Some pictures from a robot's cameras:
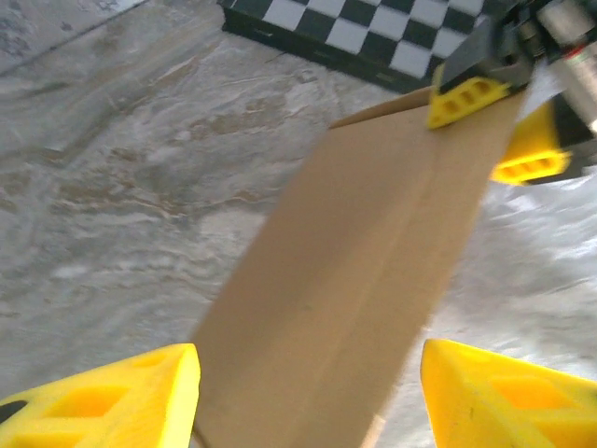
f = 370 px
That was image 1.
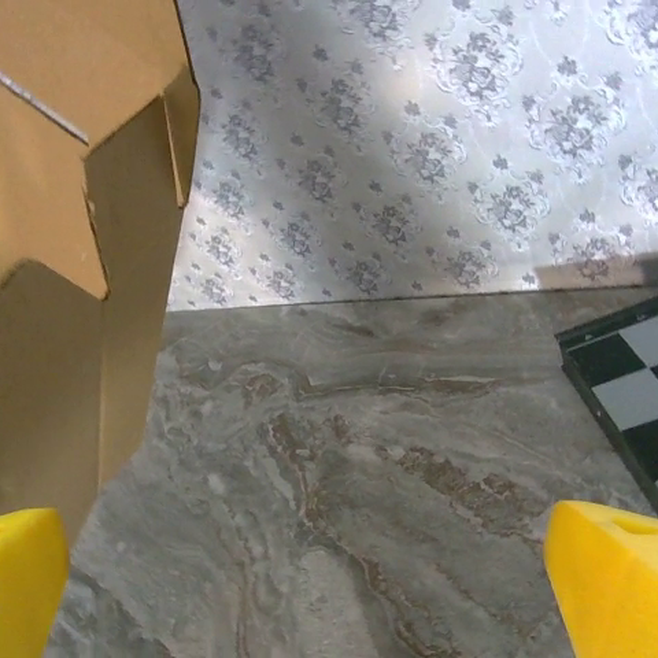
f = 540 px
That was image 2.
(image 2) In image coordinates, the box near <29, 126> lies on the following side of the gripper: left.
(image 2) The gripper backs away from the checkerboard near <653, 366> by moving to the left.
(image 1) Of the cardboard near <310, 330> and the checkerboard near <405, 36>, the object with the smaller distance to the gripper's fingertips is the cardboard.
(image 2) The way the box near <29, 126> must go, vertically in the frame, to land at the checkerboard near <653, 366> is down.
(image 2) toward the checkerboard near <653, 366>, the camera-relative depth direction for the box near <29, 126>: farther
